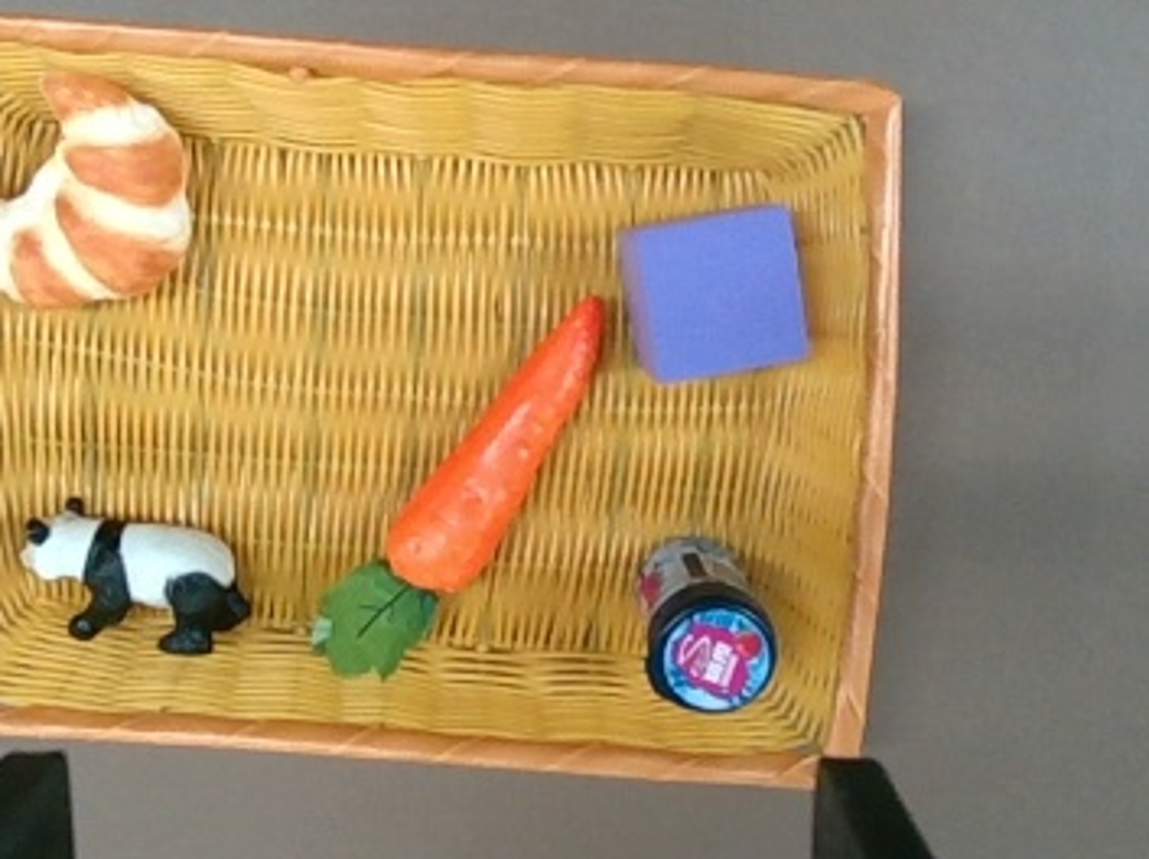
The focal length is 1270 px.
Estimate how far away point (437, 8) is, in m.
0.54
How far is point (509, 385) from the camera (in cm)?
53.2
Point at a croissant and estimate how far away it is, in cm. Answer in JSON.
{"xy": [102, 219], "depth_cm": 49.2}
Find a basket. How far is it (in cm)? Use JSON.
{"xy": [405, 209], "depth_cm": 54.3}
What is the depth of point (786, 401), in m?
0.54
